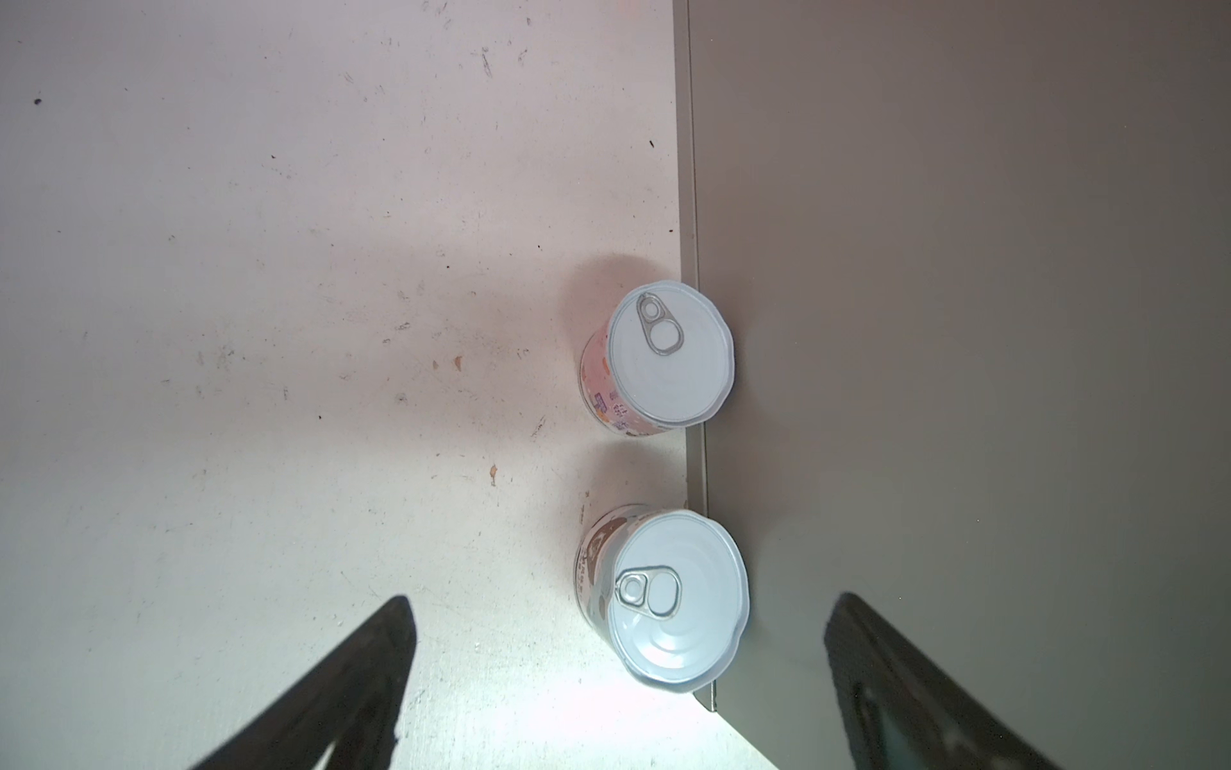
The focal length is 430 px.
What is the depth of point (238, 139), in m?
0.237
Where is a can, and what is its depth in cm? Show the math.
Pixel: (660, 575)
Edges: (607, 641), (731, 538)
Apparent span = √((731 - 607)² + (641 - 538)²) = 161 px
Actual span ≈ 7.4 cm
Distance from the camera = focal length × actual span / apparent span = 430 × 7.4 / 161 = 19.8 cm
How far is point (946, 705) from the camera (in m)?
0.064
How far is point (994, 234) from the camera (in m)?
0.138
